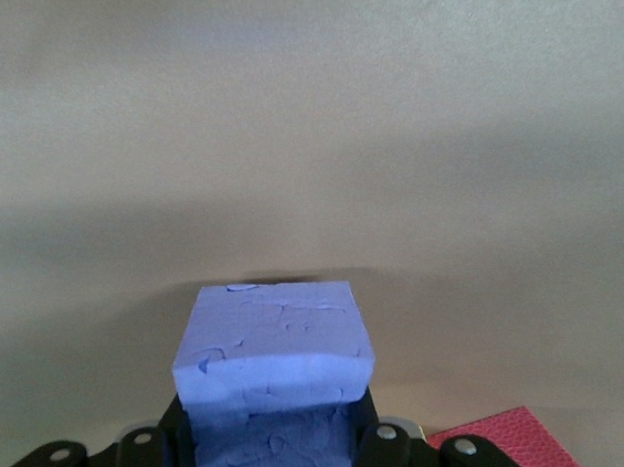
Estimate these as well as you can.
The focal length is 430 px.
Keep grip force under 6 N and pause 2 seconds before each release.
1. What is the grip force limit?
Under 6 N
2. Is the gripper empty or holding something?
Holding something
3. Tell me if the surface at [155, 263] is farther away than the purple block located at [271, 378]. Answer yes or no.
yes
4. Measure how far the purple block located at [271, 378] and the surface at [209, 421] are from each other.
1.0 inches
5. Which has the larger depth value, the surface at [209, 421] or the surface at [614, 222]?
the surface at [614, 222]
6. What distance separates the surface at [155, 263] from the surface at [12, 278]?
2.8 inches
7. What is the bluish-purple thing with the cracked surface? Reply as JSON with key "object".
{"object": "block"}
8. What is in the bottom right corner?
It is a red, textured object with a pointed corner, partly out of view.
